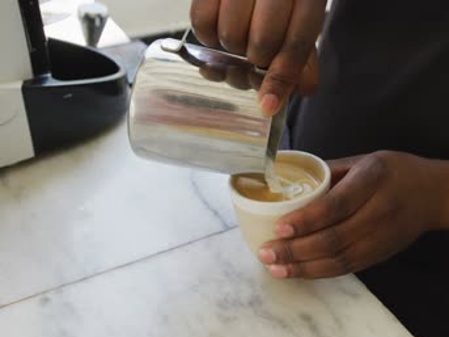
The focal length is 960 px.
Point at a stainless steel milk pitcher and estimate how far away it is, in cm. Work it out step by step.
Position in the image: (202, 110)
Opposite edges: (136, 75), (275, 151)
Apparent size = √((275 − 136)² + (151 − 75)²) = 158 px
Physical size ≈ 11.0 cm
Depth = focal length × physical size / apparent size = 960 × 11.0 / 158 = 66.8 cm
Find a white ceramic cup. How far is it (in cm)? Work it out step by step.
Position in the image: (272, 211)
Opposite edges: (241, 232), (322, 160)
Apparent size = √((322 − 241)² + (232 − 160)²) = 108 px
Physical size ≈ 8.0 cm
Depth = focal length × physical size / apparent size = 960 × 8.0 / 108 = 71.1 cm
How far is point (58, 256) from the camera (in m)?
0.760
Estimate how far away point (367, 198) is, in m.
0.723
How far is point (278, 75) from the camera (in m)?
0.645
